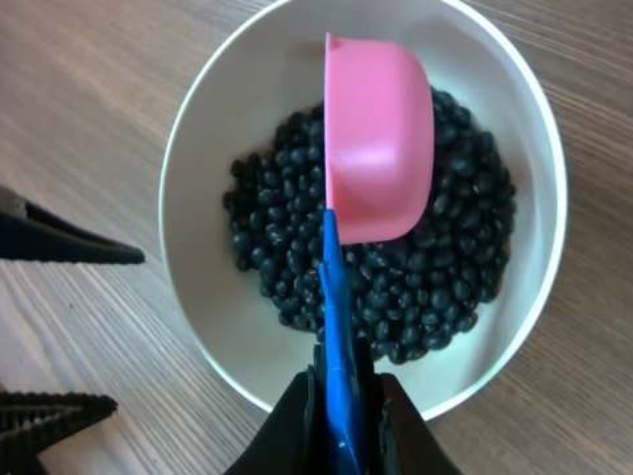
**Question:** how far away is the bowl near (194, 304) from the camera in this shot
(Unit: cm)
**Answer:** 20.0 centimetres.

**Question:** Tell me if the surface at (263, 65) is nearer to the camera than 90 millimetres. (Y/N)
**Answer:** N.

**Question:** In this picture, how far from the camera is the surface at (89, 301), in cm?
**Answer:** 40.4 centimetres.

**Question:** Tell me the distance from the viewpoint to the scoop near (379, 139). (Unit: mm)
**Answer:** 128 millimetres.

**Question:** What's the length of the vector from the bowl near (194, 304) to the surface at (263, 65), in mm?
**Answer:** 114 millimetres.

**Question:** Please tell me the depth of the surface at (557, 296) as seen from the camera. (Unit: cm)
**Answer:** 20.7 centimetres.

